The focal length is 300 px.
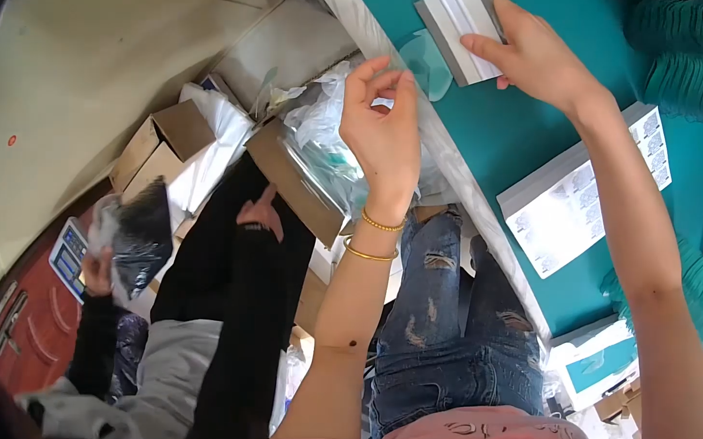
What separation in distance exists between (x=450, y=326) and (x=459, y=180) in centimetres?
31.1

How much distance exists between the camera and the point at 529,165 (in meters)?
0.307

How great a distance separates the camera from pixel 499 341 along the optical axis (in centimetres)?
51.2

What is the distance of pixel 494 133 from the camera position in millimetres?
291

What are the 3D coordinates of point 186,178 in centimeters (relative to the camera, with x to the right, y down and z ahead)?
(-69.0, -15.3, 108.9)

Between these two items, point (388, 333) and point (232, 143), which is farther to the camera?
point (232, 143)

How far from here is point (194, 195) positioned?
109.9cm

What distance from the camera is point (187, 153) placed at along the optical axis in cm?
81.0

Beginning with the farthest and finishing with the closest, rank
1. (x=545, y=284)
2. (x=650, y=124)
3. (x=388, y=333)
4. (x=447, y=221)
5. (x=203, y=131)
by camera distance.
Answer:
(x=203, y=131), (x=447, y=221), (x=388, y=333), (x=545, y=284), (x=650, y=124)

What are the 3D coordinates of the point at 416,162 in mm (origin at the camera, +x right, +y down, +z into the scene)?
(56, -50, 255)

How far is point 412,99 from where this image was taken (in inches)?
9.77

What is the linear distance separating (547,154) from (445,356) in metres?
0.358

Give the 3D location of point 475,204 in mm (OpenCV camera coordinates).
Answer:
(152, -18, 347)

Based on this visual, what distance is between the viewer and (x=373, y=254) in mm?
292

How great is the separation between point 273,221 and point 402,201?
33.4 centimetres

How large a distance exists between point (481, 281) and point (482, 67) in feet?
2.164

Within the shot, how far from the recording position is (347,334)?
1.023 feet

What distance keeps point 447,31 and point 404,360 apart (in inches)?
18.71

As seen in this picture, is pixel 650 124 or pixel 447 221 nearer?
pixel 650 124

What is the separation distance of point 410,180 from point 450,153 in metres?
0.091

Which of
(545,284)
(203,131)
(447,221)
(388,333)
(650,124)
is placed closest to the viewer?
(650,124)

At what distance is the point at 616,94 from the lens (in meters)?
0.243
